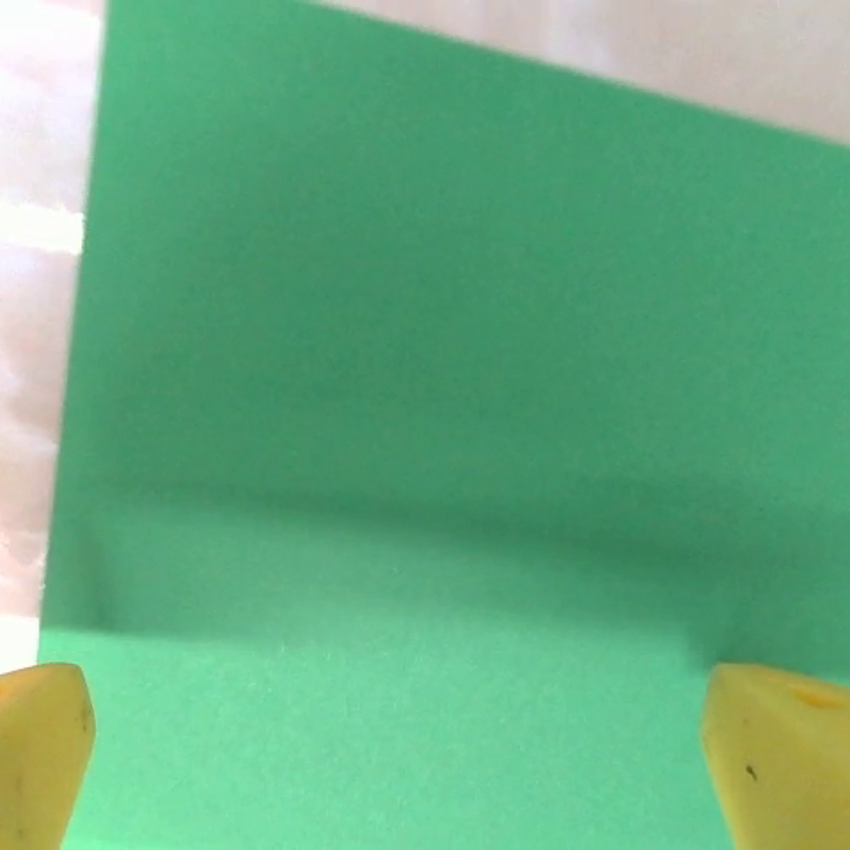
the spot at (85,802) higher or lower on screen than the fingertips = Lower.
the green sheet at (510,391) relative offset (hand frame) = 0.015 m to the right; 0.038 m up; 0.016 m forward.
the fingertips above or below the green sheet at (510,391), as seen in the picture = Below.
